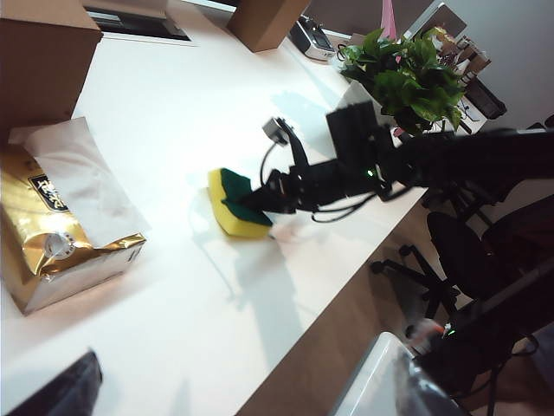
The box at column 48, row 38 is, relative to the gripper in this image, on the left.
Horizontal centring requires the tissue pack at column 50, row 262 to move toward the right.
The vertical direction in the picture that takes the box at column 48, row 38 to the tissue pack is down.
